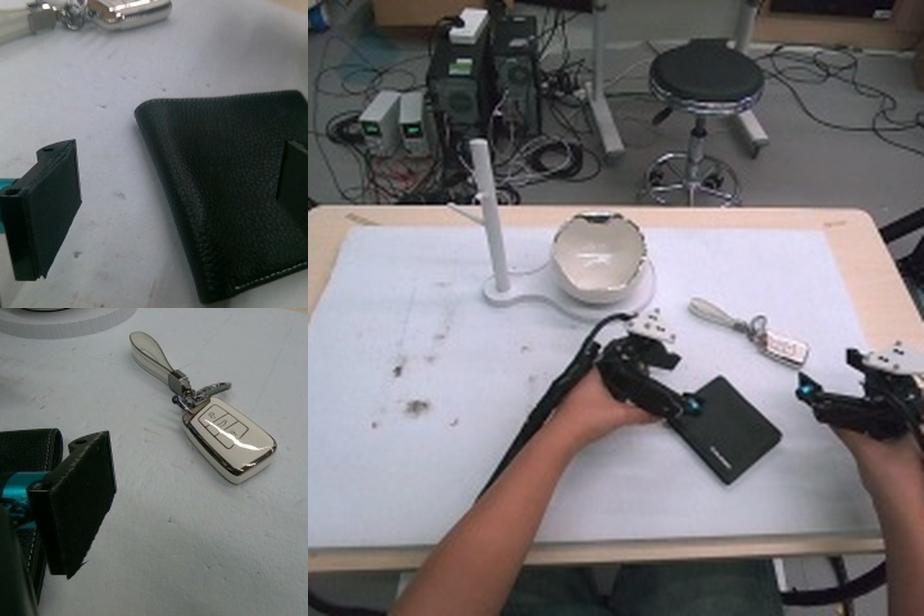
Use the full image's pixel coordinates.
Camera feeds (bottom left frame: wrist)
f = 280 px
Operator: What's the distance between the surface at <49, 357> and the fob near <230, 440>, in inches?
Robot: Somewhere around 7.8 in.
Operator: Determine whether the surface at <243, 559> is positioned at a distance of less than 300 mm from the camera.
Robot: yes
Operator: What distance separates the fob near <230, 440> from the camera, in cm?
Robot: Somewhere near 16.9 cm.
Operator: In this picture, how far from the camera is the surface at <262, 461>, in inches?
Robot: Approximately 6.3 in.
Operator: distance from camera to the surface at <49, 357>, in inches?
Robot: The surface at <49, 357> sits about 10.9 in away.
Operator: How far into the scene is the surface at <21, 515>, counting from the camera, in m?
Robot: Around 0.079 m.
